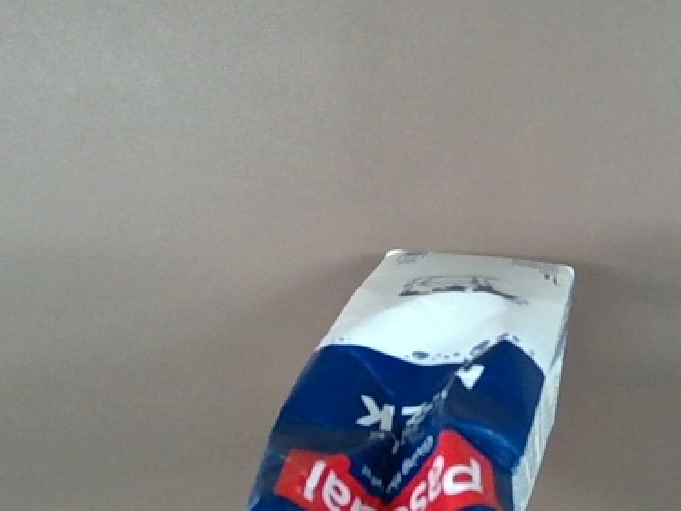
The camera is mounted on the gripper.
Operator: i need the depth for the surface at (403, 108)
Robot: 294 millimeters
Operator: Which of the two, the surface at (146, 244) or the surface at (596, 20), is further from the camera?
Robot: The surface at (146, 244)
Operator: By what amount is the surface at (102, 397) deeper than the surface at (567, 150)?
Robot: 57 millimeters
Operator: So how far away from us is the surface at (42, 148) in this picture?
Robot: 325 millimeters
